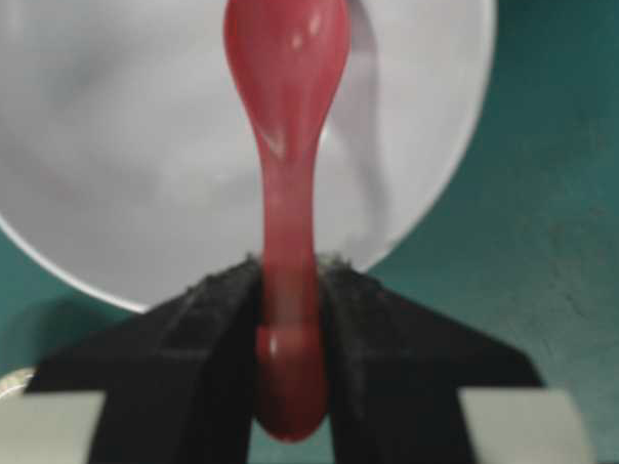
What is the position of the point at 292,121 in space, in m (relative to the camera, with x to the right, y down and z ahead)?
(-0.004, -0.027, 0.163)

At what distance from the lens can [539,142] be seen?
0.771 feet

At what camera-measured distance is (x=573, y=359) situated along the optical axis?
249mm

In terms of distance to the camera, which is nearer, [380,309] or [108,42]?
[380,309]

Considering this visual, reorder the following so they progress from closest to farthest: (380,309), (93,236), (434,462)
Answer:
(434,462) < (380,309) < (93,236)

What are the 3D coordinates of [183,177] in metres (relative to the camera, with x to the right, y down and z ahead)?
(-0.044, -0.019, 0.231)

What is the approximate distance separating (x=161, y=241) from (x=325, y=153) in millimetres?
61

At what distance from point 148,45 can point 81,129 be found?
0.123 ft

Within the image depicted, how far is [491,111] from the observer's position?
0.234 meters

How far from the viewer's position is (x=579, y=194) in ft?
0.778

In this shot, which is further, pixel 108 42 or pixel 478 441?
pixel 108 42

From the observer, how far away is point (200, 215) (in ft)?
0.731

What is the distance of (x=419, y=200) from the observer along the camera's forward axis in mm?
177

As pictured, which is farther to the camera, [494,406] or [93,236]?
[93,236]

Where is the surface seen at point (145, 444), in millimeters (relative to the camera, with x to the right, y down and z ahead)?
(-17, 22, 67)

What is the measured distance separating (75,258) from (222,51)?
0.087 m

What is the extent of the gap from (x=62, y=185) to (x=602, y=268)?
0.188m

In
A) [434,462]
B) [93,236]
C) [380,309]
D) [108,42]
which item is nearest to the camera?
[434,462]

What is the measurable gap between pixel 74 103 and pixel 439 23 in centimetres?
12.1

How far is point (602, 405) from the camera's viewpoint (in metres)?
0.252

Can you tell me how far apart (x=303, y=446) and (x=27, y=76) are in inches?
6.76

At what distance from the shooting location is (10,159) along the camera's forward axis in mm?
199

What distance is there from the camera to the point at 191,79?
0.760ft
